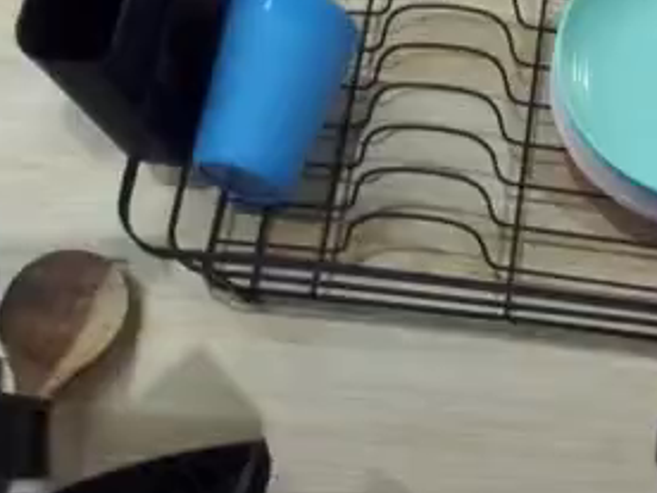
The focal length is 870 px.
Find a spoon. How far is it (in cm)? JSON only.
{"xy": [63, 315], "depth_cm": 48.7}
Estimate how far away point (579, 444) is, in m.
0.474
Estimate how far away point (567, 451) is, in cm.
47.3
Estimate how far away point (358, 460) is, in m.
0.476
